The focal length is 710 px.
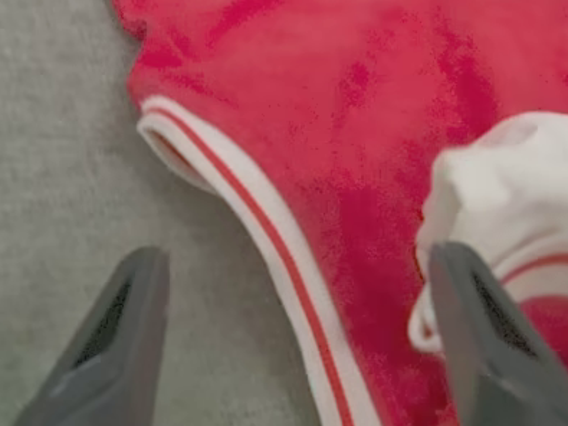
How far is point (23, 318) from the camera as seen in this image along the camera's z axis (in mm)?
153

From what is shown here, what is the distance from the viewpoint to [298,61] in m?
0.197

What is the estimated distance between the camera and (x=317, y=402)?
0.163 m

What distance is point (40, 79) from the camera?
0.194m

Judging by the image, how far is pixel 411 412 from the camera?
16.4cm

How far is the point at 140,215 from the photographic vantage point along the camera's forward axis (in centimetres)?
18.1

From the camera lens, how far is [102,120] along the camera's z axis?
0.194m

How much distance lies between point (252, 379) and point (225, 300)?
2.1 centimetres

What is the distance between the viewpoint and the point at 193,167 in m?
0.177

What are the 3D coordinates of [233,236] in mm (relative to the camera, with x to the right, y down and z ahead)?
(-13, 6, 189)

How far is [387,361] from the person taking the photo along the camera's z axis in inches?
6.53

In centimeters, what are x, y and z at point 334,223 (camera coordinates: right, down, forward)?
(1.2, 0.2, 17.2)

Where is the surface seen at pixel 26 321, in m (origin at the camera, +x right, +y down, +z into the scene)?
(-0.054, 0.023, 0.153)
